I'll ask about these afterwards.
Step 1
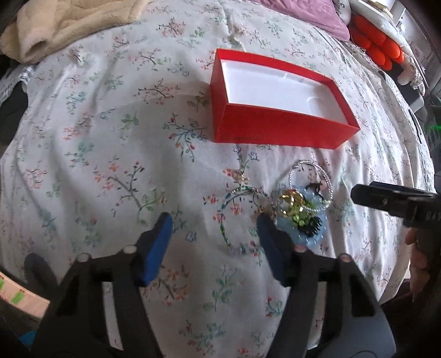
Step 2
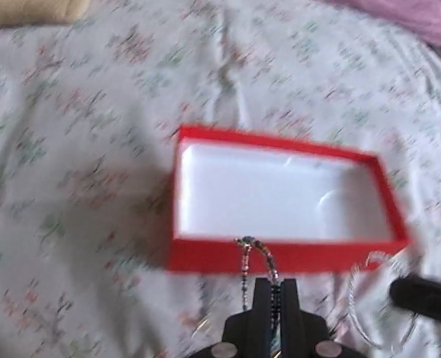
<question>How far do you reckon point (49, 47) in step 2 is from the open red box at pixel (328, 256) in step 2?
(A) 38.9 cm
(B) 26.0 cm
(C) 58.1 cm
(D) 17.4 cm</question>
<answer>A</answer>
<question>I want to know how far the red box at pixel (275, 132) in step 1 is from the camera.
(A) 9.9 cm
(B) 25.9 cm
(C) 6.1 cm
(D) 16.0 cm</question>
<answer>D</answer>
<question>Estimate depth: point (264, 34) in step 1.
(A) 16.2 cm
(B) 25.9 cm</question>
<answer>B</answer>
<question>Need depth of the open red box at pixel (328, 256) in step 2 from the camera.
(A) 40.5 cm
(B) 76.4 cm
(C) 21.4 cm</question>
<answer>C</answer>
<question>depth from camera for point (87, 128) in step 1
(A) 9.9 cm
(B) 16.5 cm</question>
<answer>B</answer>
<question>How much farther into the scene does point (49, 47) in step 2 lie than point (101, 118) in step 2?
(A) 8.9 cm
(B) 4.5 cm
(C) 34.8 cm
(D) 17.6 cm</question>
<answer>B</answer>
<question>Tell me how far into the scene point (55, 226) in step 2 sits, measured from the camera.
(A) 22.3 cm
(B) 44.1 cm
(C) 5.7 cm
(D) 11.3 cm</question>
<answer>A</answer>
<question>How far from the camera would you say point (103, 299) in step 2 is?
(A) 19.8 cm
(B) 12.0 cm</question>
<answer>A</answer>
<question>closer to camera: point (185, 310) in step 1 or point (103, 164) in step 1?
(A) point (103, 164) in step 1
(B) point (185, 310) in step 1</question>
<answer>B</answer>
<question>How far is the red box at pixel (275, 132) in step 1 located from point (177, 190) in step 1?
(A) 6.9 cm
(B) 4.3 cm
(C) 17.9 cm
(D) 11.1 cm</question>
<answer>D</answer>
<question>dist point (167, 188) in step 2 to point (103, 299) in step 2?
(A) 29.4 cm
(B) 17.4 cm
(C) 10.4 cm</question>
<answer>C</answer>
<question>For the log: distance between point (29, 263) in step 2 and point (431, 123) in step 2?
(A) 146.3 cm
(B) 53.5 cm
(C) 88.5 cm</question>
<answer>B</answer>
